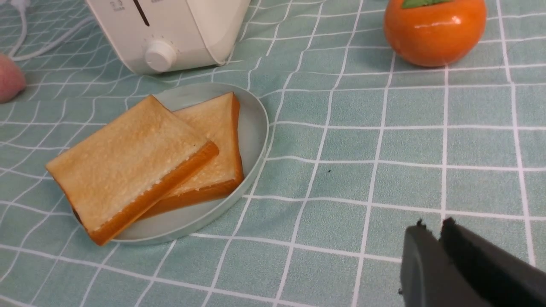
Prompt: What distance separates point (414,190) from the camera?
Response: 11.0 in

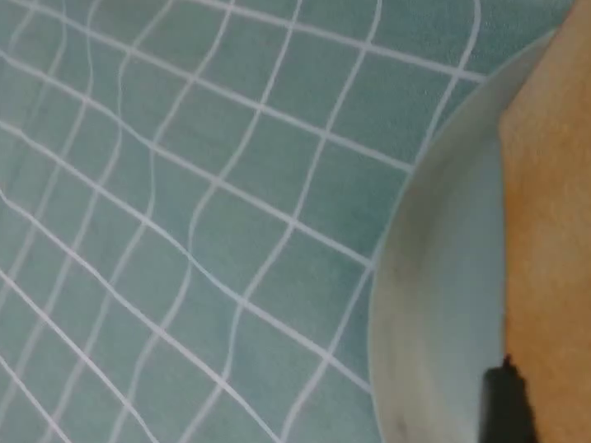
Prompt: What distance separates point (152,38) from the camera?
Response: 16.4 in

